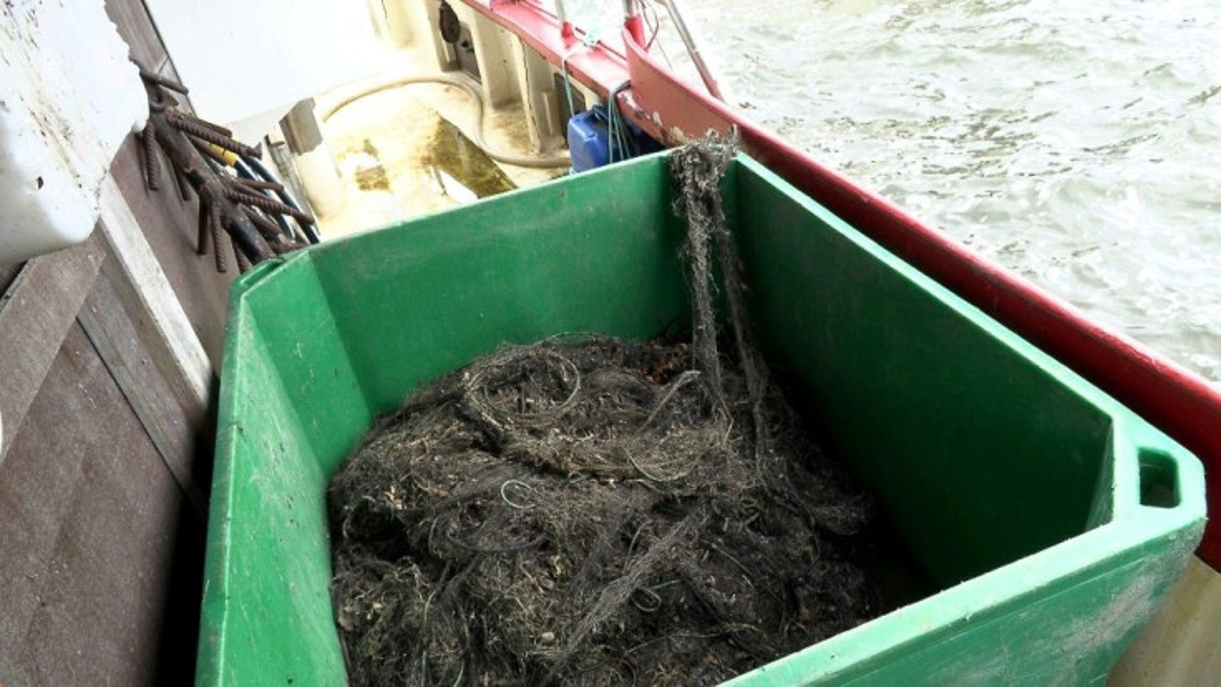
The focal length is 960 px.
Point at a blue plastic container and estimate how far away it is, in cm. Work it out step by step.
Pixel: (599, 140)
Endpoints: (568, 136), (661, 148)
Size in pixels = √((661 - 568)² + (148 - 136)²) = 94 px
True size ≈ 32.0 cm
Distance = focal length × true size / size in pixels = 960 × 32.0 / 94 = 326.8 cm
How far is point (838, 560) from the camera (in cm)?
197.5
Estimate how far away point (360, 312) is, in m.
2.187
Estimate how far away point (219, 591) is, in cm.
135.7
